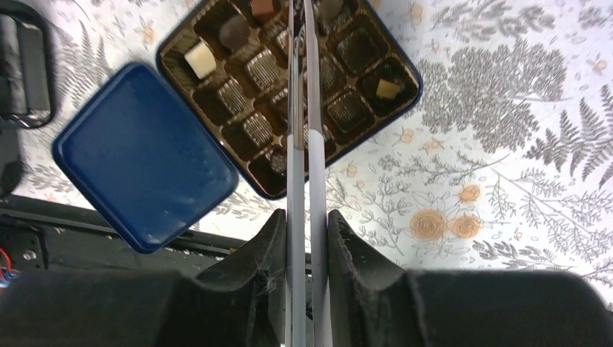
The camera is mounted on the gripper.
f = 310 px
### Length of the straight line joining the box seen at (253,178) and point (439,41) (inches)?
It comes to 9 inches.

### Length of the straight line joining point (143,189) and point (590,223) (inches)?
It comes to 20 inches.

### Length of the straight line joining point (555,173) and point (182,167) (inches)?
It comes to 16 inches.

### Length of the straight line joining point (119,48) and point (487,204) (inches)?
It comes to 17 inches.

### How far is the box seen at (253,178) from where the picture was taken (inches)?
Roughly 12 inches from the viewpoint.

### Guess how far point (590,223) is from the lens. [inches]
It's about 13 inches away.

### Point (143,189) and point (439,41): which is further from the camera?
That would be point (143,189).

